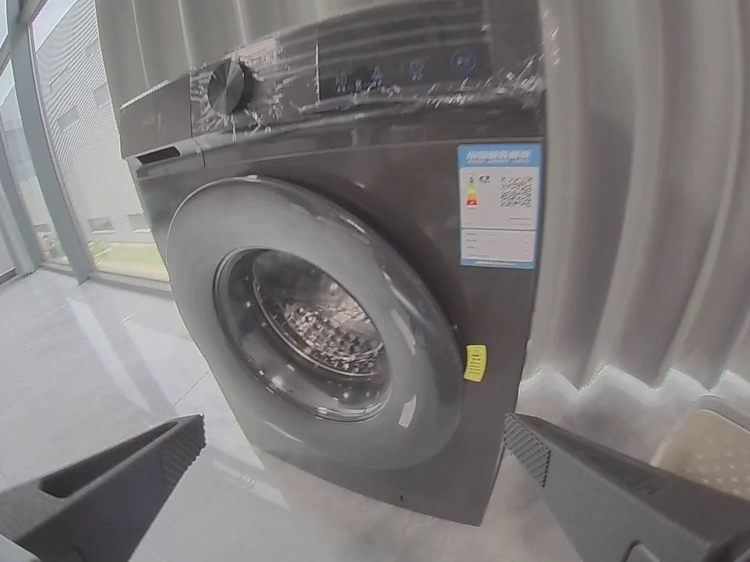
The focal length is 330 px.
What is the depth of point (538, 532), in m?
0.471
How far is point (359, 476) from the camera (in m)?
0.575
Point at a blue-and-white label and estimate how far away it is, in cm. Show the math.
Pixel: (500, 203)
Opposite edges: (459, 206), (539, 206)
Span in the image = 539 − 459 = 80 px
Physical span ≈ 6.7 cm
Depth = focal length × physical span ÷ span in the image = 330 × 6.7 ÷ 80 = 27.6 cm
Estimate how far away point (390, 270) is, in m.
0.291
